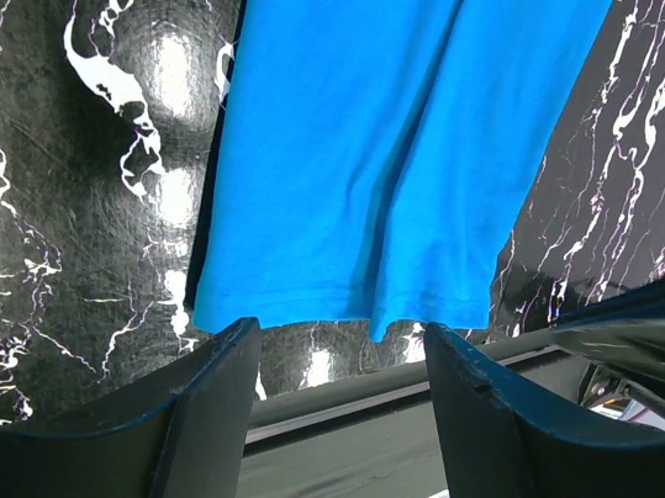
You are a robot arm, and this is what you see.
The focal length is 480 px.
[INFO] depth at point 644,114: 0.362 m
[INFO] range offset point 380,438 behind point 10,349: 0.154 m
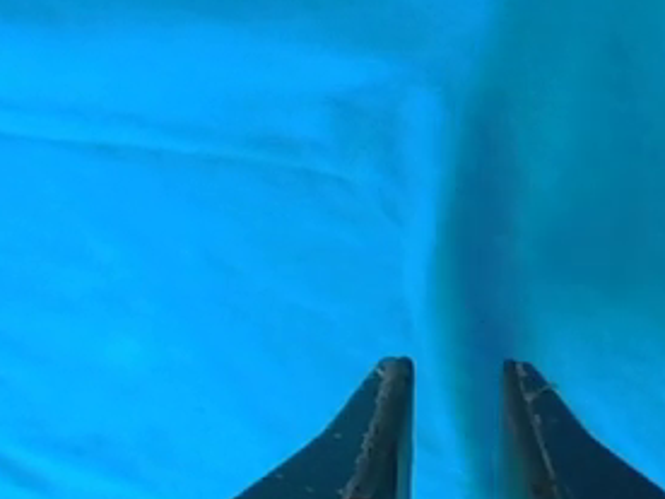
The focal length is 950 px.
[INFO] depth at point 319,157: 0.190 m
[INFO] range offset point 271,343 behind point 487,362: 0.030 m
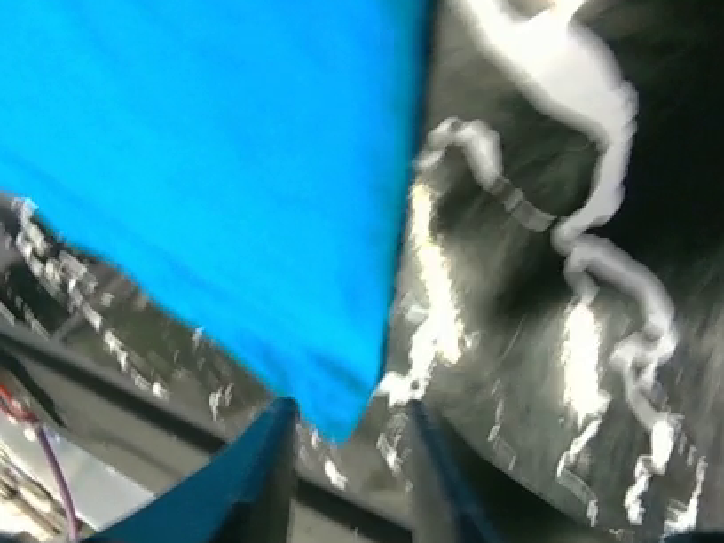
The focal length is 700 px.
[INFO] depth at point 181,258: 0.198 m
